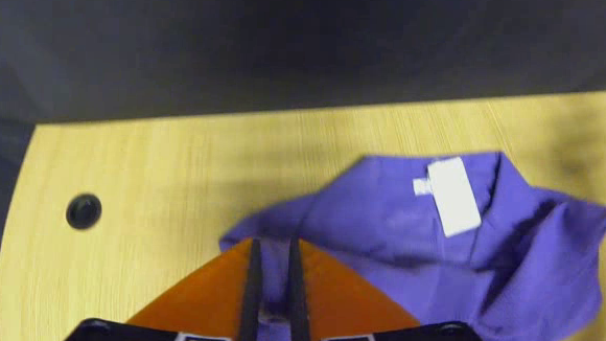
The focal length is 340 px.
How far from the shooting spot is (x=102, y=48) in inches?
11.31

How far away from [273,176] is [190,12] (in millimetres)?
262

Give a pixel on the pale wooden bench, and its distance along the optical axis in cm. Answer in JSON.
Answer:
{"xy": [92, 288], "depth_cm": 36.0}

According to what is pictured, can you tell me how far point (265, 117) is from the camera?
493mm

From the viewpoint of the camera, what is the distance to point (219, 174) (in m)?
0.45

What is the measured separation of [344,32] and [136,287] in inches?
16.50

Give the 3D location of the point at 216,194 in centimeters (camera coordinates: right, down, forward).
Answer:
(-11.4, 3.8, 43.5)

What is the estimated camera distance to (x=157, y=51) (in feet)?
1.01

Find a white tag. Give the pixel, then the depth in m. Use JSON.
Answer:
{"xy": [451, 197], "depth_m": 0.412}

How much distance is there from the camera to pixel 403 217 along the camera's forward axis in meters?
0.41

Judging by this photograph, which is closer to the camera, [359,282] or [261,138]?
[359,282]

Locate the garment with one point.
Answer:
(521, 266)

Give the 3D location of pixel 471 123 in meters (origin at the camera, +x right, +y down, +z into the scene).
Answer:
(0.271, -0.073, 0.480)

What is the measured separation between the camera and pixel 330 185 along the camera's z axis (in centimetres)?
43.0

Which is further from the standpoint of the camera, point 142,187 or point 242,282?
point 142,187

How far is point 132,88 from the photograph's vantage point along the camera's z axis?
373 mm

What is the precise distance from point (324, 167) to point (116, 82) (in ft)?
0.99

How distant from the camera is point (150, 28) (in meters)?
0.27

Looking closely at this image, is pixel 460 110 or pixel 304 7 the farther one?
pixel 460 110

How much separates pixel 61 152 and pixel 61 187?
8.2 centimetres
